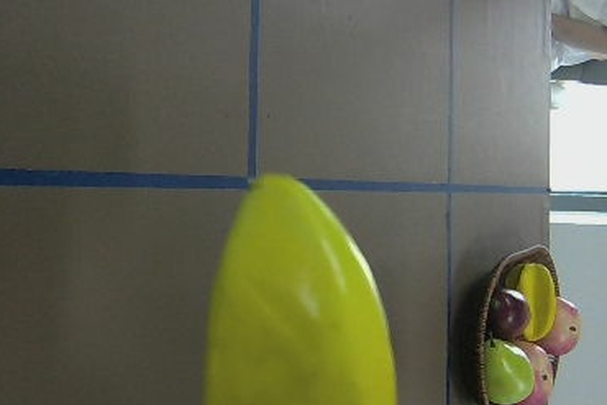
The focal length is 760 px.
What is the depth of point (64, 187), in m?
0.48
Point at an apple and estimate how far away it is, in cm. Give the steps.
Pixel: (507, 309)
Edges: (510, 289), (510, 338)
Size in the image = 338 - 289 = 49 px
Actual size ≈ 6.0 cm
Depth = focal length · actual size / size in the image = 760 · 6.0 / 49 = 93.1 cm
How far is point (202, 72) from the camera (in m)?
0.58
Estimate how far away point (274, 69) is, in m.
0.65
